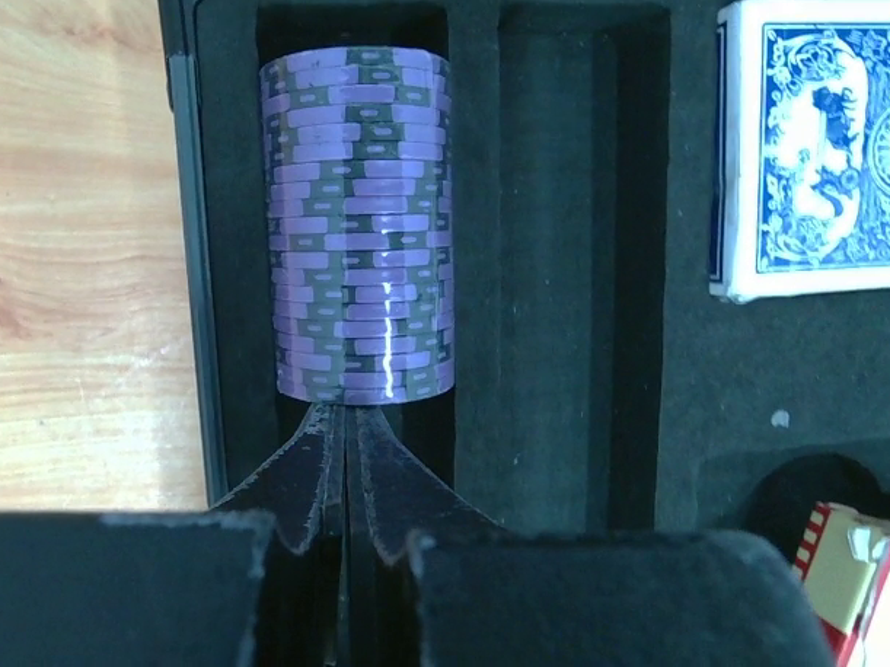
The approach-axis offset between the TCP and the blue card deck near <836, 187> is 0.034 metres.
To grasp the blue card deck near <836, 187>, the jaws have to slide right.
